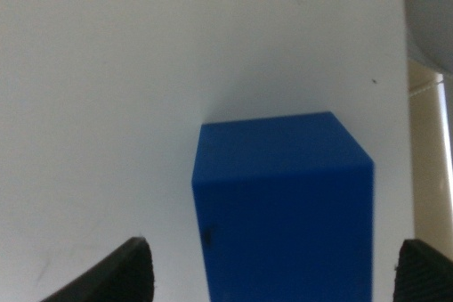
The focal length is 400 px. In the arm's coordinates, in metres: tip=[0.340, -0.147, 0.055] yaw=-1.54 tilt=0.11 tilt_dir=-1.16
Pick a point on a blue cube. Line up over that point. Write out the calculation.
Blue cube: at (279, 209)
Going straight down, the gripper lands at: (272, 271)
Gap right in the image ≈ 0.002 m
Gap up in the image ≈ 0.020 m
Image right, in the arm's axes = (cos(yaw), sin(yaw)) = (cos(-1.54), sin(-1.54)) = (0.031, -1.000)
Image up, in the arm's axes = (-sin(yaw), cos(yaw)) = (1.000, 0.031)
Move = gap right · image right + gap up · image up = 0.002 · (0.031, -1.000) + 0.020 · (1.000, 0.031) = (0.020, -0.001) m
Goal = tip + move = (0.340, -0.147) + (0.020, -0.001) = (0.360, -0.148) m
Length of the move = √(0.020² + (-0.001)²) = 0.02002 m
Already lined up (within 0.02 m)? 0.02002 ≥ 0.02, so no
